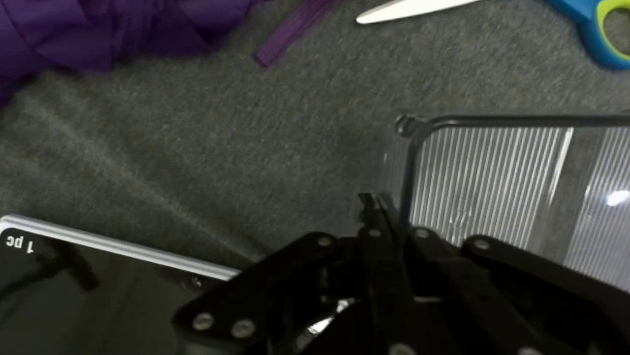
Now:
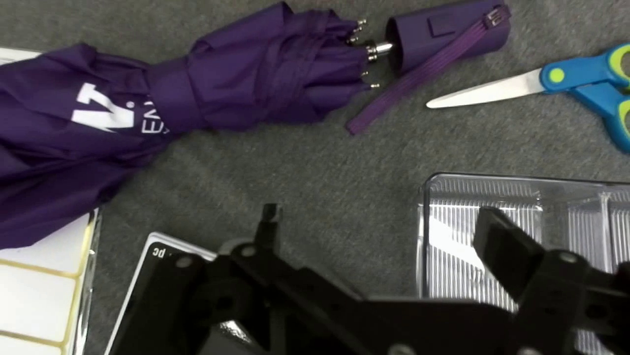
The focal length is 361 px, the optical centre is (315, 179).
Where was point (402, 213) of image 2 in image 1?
[334, 163]
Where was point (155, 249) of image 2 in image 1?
[9, 238]
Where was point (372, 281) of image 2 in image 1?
hidden
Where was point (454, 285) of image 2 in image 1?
hidden
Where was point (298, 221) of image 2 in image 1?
[204, 184]
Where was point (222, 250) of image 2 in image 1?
[108, 230]
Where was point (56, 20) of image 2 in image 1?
out of view
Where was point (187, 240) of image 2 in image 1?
[59, 223]
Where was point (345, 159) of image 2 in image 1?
[257, 100]
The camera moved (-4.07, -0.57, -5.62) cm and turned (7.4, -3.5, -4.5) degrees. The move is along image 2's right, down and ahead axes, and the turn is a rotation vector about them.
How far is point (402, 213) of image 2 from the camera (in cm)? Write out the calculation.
Match in image 1: (334, 163)
Lens distortion: small
Without the rotation = (334, 163) rotated by (-7.4, 3.5, 4.5) degrees = (356, 212)
Disparity in x = 356 - 402 = -46 px
Pixels from centre = 356 - 315 = 41 px
Depth = (focal length * move right - pixels from centre * move ahead) / disparity = (361 * (-4.07) - 41 * (-5.62)) / (-46) = (-1469.27 - (-230.42)) / (-46) = -1238.85 / (-46) = 26.9 cm
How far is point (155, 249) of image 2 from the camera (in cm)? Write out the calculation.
Match in image 1: (9, 238)
Lens distortion: small
Without the rotation = (9, 238) rotated by (-7.4, 3.5, 4.5) degrees = (33, 260)
Disparity in x = 33 - 155 = -122 px
Pixels from centre = 33 - 315 = -282 px
Depth = (focal length * move right - pixels from centre * move ahead) / disparity = (361 * (-4.07) - (-282) * (-5.62)) / (-122) = (-1469.27 - 1584.84) / (-122) = -3054.11 / (-122) = 25.0 cm
